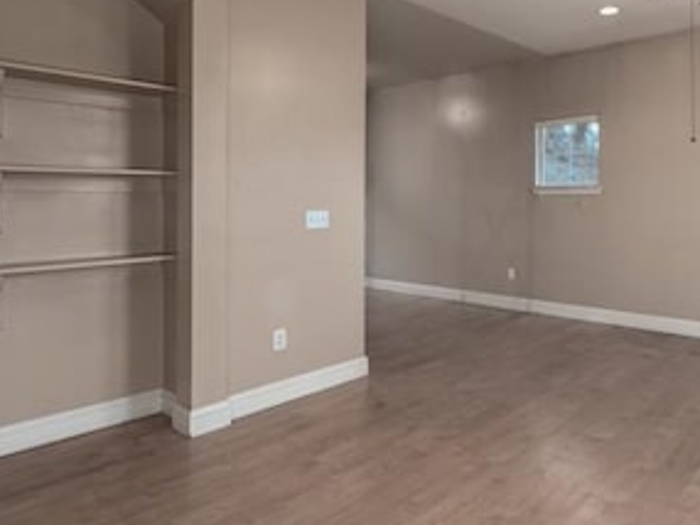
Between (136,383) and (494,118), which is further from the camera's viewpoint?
(494,118)

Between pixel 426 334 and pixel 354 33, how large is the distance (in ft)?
9.05

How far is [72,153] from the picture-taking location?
3336mm

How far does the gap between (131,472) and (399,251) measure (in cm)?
490

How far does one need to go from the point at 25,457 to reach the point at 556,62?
526 cm

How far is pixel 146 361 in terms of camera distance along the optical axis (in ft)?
12.0

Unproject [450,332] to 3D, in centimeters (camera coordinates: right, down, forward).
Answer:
(104, 65, 520)

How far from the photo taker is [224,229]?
3.35 m

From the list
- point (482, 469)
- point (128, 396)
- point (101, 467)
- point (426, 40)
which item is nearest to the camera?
point (482, 469)

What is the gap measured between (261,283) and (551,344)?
2.53 m

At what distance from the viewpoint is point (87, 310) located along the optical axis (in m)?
3.47

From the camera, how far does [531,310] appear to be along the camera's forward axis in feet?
19.1

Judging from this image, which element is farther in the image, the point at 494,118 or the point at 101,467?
the point at 494,118

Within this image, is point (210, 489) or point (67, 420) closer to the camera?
point (210, 489)

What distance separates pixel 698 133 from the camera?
4241 millimetres

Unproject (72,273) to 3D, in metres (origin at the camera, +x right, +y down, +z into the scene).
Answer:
(-1.38, 0.02, 3.41)

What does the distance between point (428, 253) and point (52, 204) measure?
14.7 ft

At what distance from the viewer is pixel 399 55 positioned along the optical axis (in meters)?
5.78

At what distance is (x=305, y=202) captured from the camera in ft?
12.1

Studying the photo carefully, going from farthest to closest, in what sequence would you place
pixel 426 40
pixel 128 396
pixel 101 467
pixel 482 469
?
pixel 426 40 → pixel 128 396 → pixel 101 467 → pixel 482 469

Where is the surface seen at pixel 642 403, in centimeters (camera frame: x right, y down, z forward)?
(184, 88, 313)

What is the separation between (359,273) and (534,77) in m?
3.31

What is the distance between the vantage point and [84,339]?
347cm
